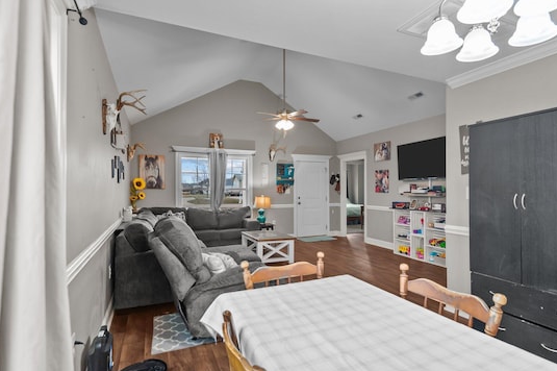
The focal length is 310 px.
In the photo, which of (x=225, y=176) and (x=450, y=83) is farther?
(x=225, y=176)

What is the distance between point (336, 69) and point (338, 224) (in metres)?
4.20

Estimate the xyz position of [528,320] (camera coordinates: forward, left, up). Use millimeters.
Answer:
(2127, -1821, -981)

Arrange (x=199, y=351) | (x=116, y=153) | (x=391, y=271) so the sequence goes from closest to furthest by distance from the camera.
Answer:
(x=199, y=351) < (x=116, y=153) < (x=391, y=271)

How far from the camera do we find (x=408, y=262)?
5.26 metres

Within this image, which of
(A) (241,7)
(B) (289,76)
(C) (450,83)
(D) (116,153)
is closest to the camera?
(A) (241,7)

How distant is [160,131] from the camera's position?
6.60 metres

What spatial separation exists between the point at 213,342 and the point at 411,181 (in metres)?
4.64

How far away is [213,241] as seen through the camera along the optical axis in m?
5.73

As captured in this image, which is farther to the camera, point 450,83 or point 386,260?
point 386,260

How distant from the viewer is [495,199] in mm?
2404

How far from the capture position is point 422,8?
198cm

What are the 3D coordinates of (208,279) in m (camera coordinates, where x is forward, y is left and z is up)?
(2.56, 0.57, -0.78)

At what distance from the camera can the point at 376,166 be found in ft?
22.1

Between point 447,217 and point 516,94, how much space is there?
136 centimetres

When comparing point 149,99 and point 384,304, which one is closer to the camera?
point 384,304

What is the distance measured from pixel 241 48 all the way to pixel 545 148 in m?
4.11

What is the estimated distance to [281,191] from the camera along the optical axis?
7.64 metres

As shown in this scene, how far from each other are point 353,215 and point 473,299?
8561 mm

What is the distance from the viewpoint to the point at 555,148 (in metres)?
2.01

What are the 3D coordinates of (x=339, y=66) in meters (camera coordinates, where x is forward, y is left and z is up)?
(5.36, -1.09, 2.09)

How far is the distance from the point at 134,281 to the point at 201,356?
124cm

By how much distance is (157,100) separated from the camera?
5.25m
